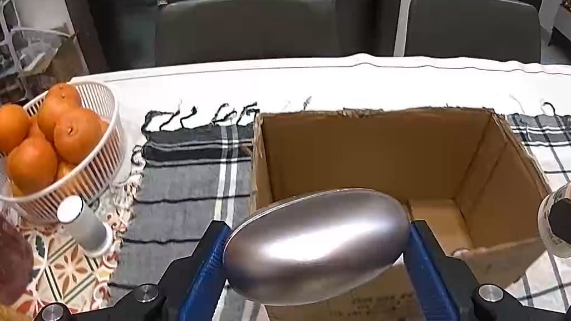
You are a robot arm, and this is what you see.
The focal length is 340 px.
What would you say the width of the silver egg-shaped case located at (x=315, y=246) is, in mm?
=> About 34 millimeters.
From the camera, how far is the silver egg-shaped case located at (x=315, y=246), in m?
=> That's 0.097 meters.
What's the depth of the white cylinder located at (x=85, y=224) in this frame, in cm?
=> Close to 31.1 centimeters.
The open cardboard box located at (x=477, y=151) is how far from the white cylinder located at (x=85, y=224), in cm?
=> My estimate is 43.8 centimeters.
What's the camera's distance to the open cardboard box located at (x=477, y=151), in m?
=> That's 0.335 meters.
